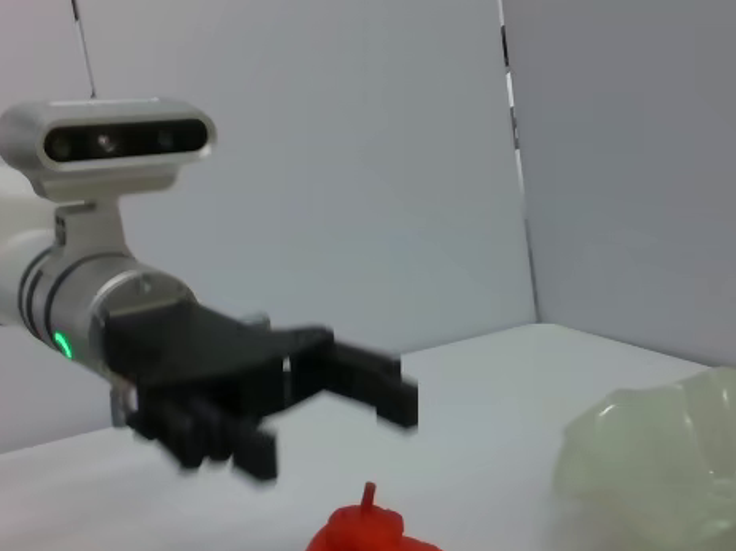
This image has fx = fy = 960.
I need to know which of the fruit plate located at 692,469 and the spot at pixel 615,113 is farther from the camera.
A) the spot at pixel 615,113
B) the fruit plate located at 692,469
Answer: A) the spot at pixel 615,113
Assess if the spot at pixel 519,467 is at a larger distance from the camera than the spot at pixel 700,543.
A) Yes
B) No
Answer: A) Yes
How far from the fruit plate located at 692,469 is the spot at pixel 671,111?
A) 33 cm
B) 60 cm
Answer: A) 33 cm
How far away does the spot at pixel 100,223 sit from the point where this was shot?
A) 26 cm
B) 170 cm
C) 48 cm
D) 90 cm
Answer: C) 48 cm
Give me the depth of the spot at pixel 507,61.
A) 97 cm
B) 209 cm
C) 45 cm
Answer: A) 97 cm
